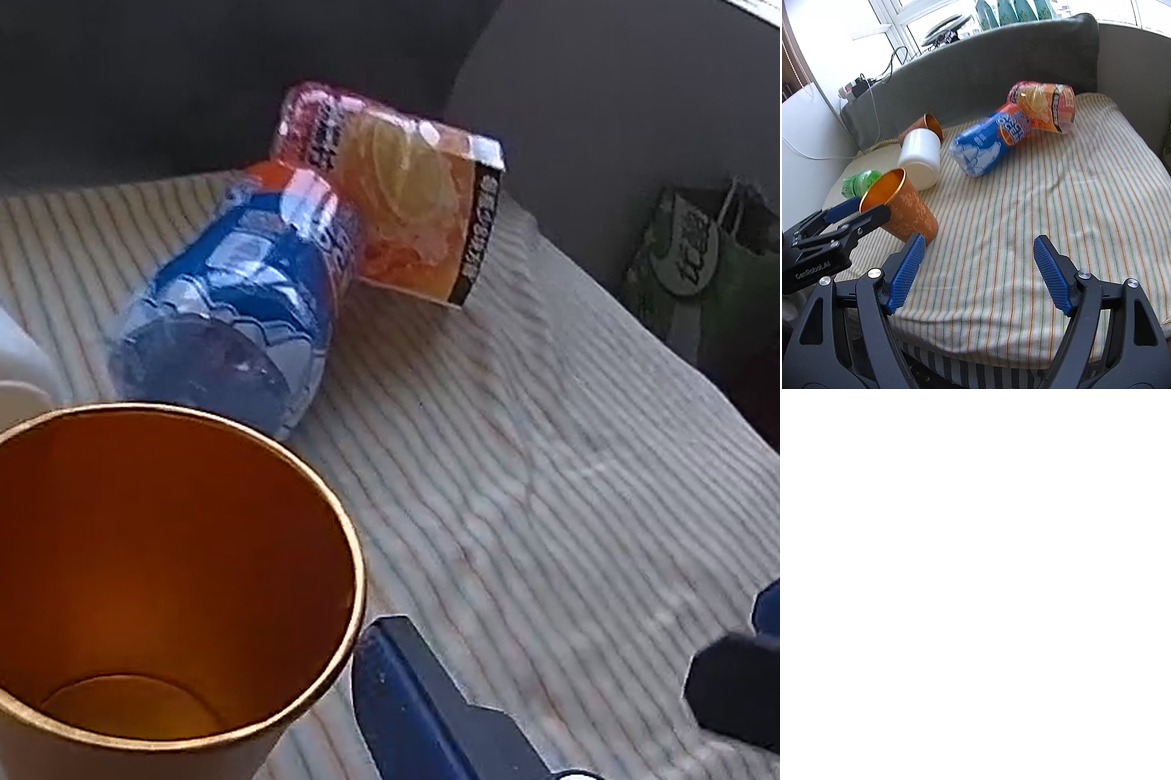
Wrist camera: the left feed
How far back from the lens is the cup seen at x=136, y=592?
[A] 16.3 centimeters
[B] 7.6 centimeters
A
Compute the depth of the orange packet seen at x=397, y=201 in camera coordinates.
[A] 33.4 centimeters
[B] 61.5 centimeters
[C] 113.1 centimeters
A
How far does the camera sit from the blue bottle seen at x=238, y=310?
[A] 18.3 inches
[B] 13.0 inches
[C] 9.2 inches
C
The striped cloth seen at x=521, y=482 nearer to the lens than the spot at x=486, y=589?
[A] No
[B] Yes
A
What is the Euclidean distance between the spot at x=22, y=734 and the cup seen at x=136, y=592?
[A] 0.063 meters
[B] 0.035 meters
A
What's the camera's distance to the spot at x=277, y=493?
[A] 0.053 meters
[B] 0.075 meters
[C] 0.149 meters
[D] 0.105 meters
C
